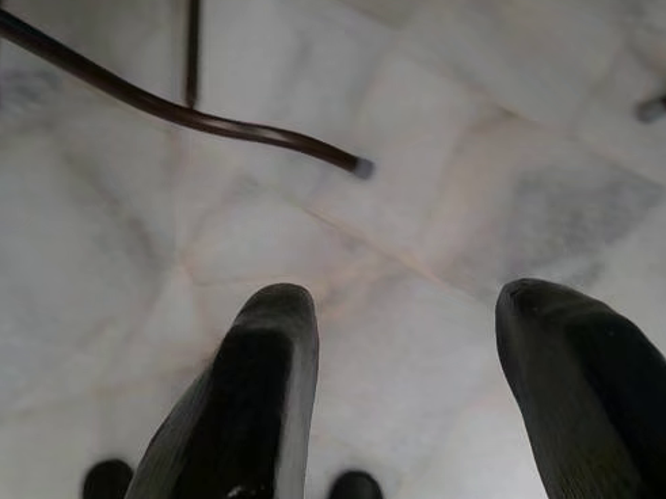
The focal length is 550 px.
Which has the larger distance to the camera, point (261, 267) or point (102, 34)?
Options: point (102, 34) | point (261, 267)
point (102, 34)
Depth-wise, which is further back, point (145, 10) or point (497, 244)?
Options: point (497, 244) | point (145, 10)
point (145, 10)
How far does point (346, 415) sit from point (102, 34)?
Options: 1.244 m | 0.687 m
0.687 m
